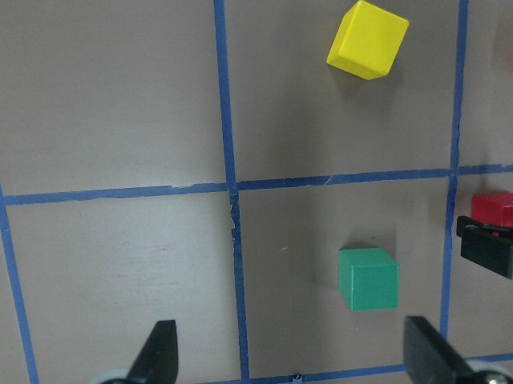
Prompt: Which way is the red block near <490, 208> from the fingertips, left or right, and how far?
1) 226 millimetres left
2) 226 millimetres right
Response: 2

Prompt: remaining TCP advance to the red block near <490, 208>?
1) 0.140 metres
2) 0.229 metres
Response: 2

